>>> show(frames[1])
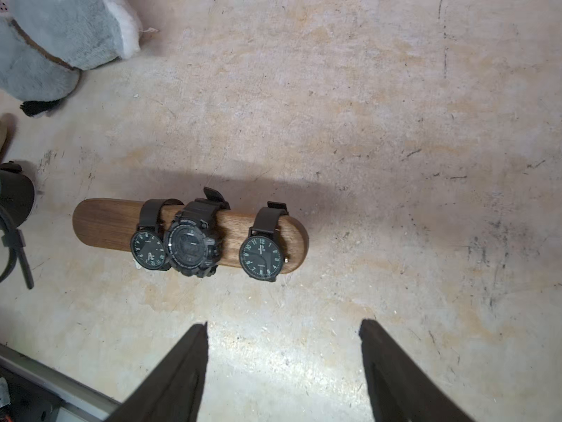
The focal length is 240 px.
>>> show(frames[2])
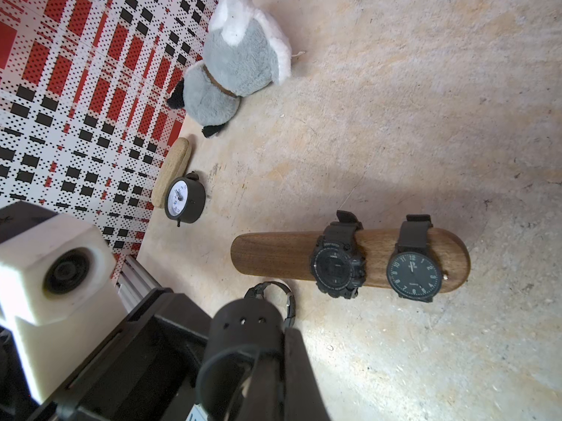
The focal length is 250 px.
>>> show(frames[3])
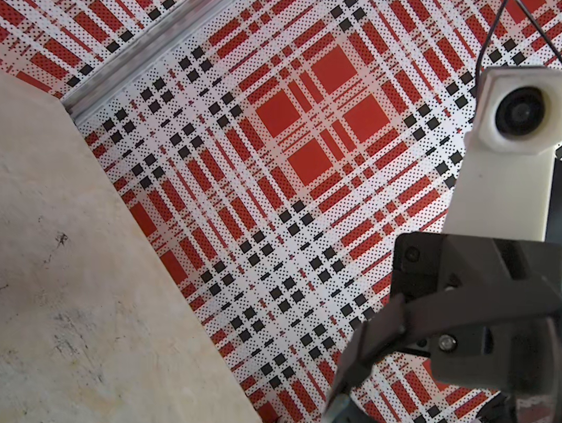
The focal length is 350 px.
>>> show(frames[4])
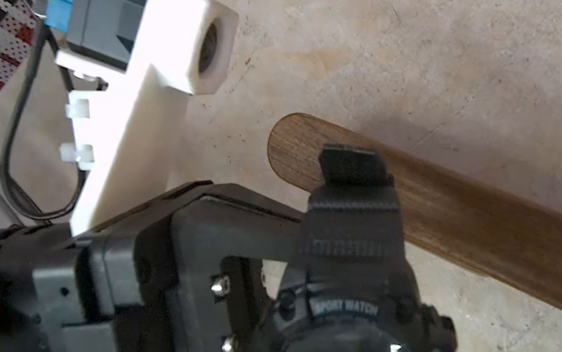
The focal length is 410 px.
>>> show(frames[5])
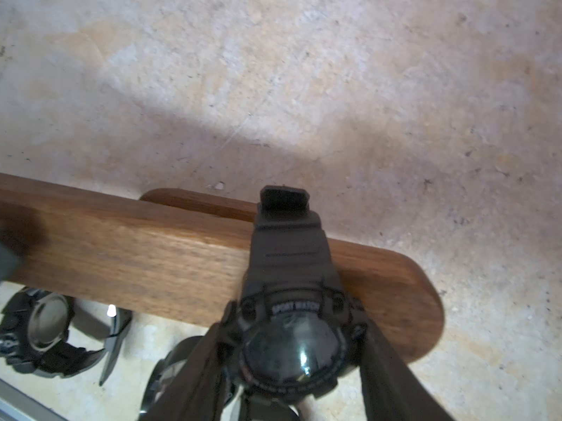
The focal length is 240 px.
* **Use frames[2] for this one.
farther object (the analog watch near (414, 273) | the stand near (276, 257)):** the stand
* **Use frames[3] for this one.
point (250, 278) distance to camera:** 747 mm
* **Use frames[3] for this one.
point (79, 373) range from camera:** 382 mm
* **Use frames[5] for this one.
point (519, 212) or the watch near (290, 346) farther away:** point (519, 212)
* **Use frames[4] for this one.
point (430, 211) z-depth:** 249 mm
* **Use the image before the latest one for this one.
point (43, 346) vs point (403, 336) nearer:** point (403, 336)
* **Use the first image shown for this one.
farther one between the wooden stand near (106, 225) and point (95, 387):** point (95, 387)
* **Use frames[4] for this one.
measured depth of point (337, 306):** 94 mm
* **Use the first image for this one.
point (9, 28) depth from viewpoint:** 321 mm
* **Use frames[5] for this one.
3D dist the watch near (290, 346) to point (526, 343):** 208 mm
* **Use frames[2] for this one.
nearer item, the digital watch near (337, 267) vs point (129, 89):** the digital watch near (337, 267)
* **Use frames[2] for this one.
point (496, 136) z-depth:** 263 mm
